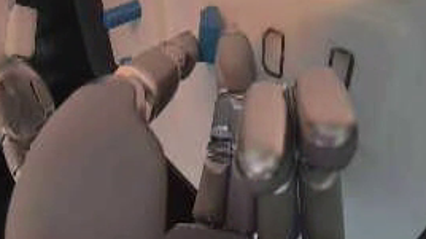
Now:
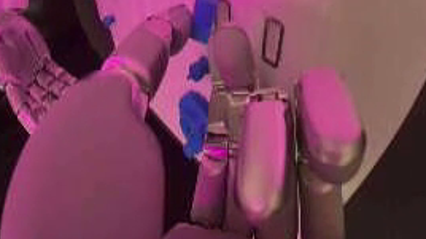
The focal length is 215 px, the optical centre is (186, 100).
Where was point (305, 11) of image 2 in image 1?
[378, 37]
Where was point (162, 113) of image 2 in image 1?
[184, 166]
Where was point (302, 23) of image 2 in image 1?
[374, 50]
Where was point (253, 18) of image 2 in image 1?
[313, 49]
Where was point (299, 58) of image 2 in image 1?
[369, 91]
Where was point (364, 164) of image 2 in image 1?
out of view
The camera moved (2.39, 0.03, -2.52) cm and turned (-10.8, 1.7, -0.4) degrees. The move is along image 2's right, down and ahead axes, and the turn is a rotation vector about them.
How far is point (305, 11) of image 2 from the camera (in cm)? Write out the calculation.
Same point in image 1: (378, 37)
Lens distortion: too large to triangulate
Depth ≈ 9.3 cm
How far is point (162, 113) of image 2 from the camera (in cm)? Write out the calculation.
Same point in image 1: (184, 166)
Lens distortion: too large to triangulate
Depth ≈ 32.6 cm
